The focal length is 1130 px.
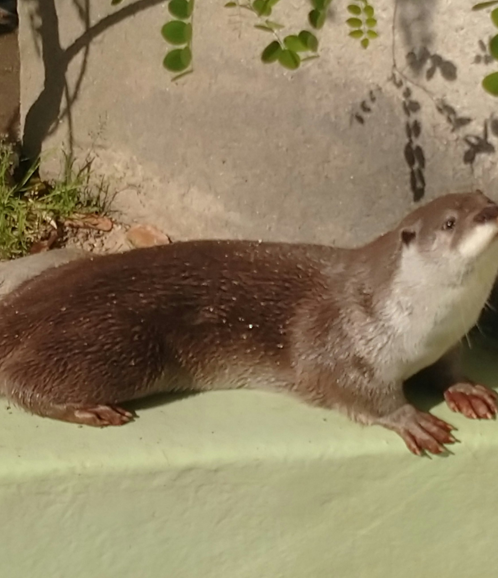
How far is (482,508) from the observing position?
2.06 m

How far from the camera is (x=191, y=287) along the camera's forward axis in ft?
6.90

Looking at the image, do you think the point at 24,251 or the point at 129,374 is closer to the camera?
the point at 129,374

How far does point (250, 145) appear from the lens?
8.53 ft

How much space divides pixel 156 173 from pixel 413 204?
87cm

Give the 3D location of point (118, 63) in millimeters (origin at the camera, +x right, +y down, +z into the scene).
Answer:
(-347, -599, 2957)

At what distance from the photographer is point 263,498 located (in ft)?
6.37

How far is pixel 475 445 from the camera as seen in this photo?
2.01 m

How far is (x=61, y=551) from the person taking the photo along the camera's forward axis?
6.18ft

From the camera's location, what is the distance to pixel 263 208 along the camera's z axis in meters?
2.63

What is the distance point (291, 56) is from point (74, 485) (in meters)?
0.78

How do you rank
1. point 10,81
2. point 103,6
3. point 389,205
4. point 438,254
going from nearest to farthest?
point 438,254 → point 389,205 → point 103,6 → point 10,81

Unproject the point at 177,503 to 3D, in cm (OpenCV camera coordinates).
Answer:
(-12, 36, 191)

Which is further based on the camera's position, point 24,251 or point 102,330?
point 24,251

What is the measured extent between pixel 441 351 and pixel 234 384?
0.40 meters

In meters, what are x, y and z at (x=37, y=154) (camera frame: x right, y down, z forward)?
(-0.64, -0.40, 3.36)

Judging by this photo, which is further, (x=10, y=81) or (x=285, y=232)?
(x=10, y=81)

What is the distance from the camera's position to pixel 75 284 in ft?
6.76

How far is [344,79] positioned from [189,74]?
51 cm

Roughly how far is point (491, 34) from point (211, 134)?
0.85 metres

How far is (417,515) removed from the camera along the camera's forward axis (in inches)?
80.1

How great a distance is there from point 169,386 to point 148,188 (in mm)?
991

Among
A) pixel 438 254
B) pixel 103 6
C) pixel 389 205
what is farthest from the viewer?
pixel 103 6
